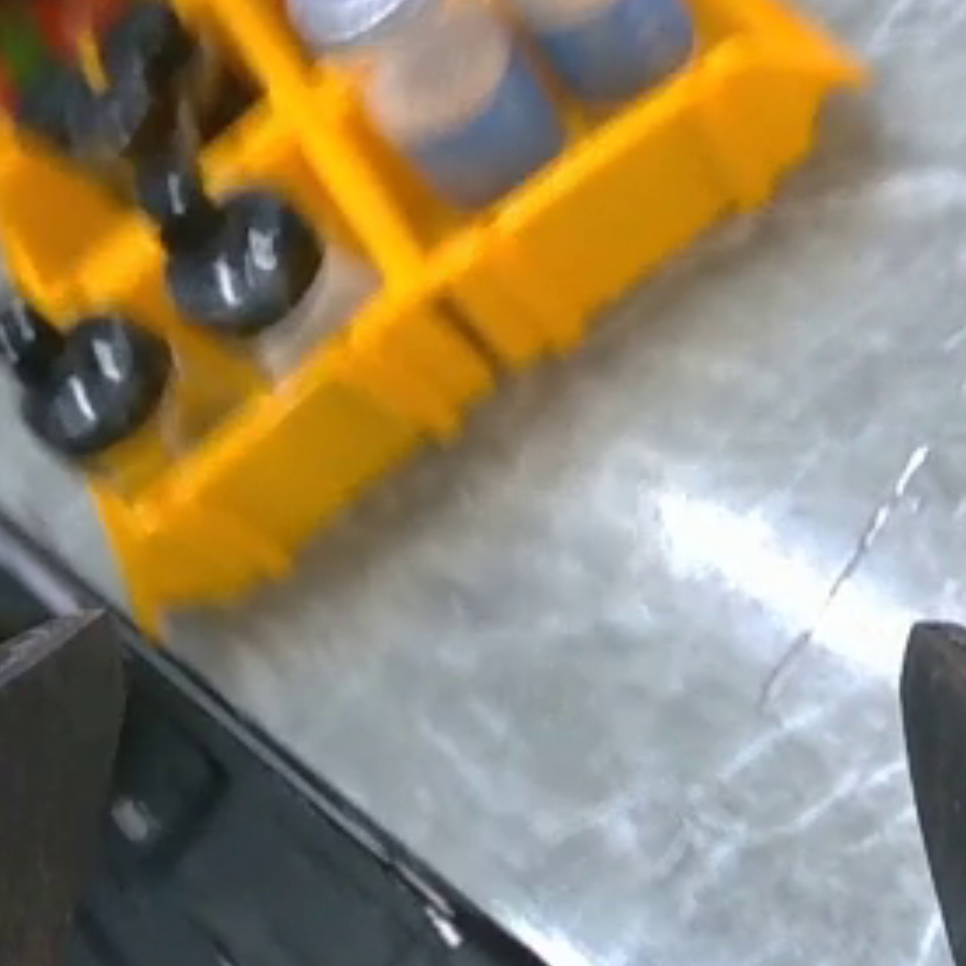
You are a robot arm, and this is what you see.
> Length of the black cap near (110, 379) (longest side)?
55 mm.
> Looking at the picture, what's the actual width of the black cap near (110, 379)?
39 mm.
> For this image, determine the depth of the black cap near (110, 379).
491 mm.
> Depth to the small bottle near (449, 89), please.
481 mm.
